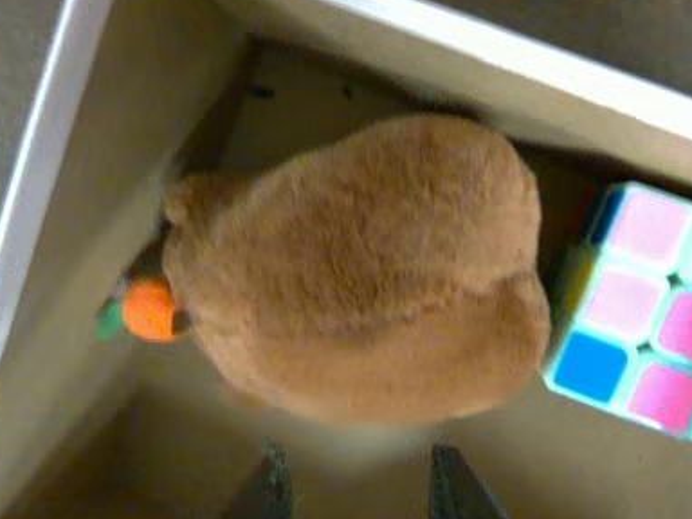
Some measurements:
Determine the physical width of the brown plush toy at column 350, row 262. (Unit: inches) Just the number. 3.5
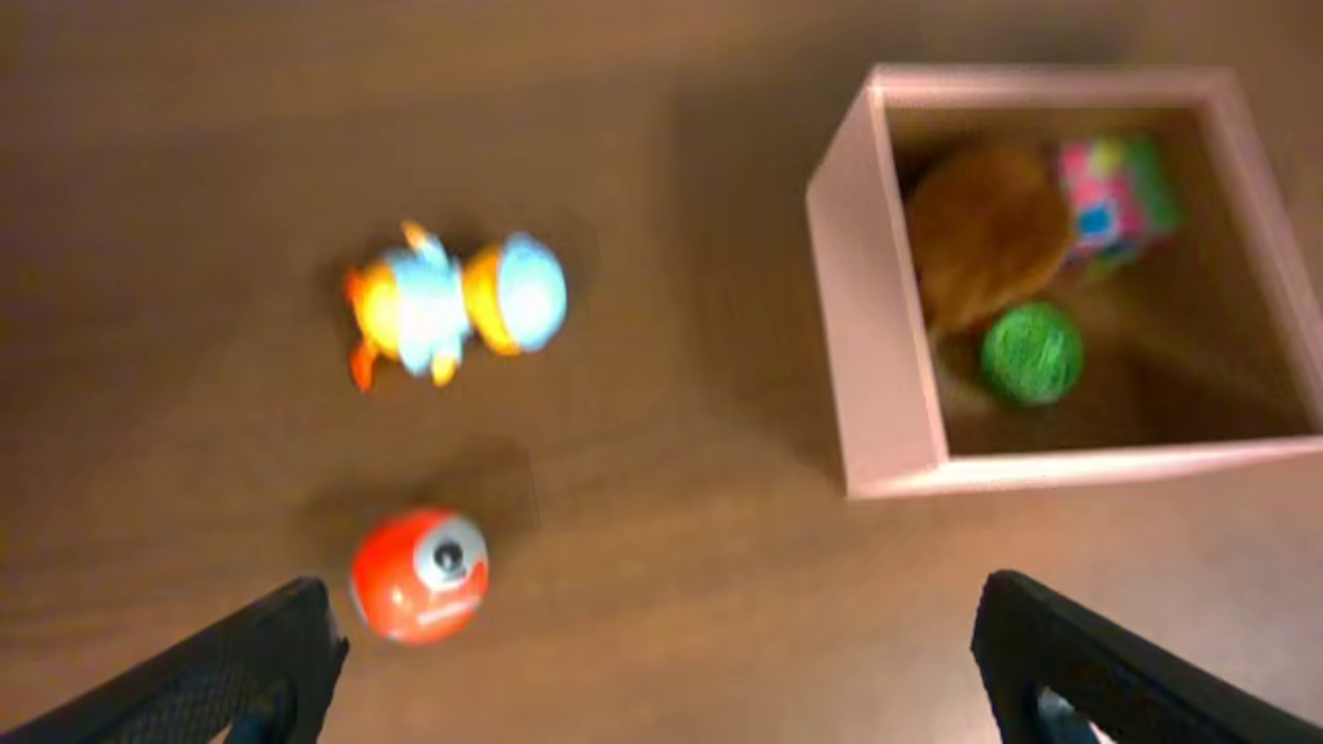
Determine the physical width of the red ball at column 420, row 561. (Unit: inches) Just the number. 2.2
